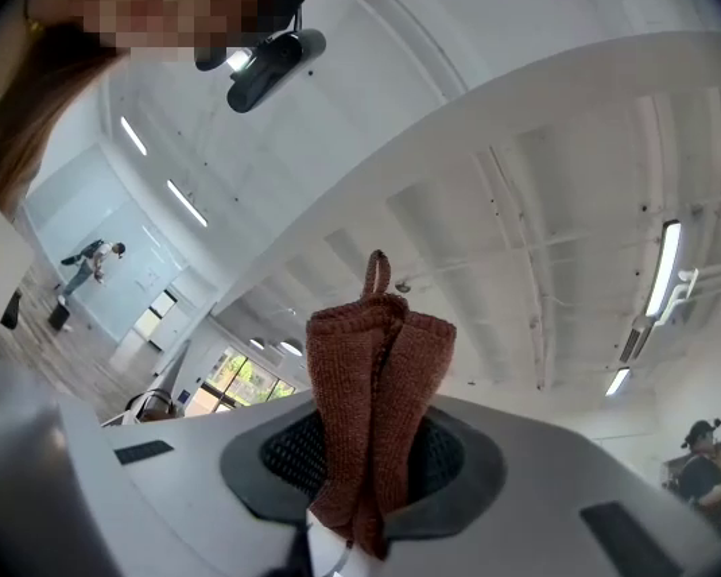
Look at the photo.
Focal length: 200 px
What's the z-distance of the point at (431,126) from the camera?
Answer:
2.1 ft.
Range to the point at (507,361)?
Answer:
12.3 ft.
is the point at (283,272) further away than 21 ft from cam
Answer:
No.
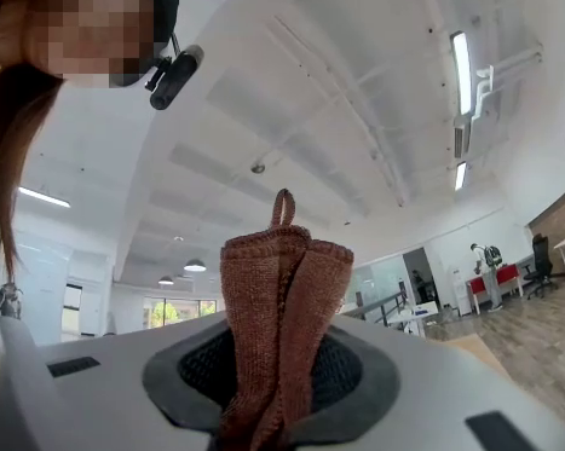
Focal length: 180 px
What's the z-distance of the point at (344,226) from the camera?
Answer:
21.3 ft.
Range to the point at (410,229)?
Answer:
16.0 ft.
is the point at (201,244) further away than 40 ft from cam
Answer:
No.
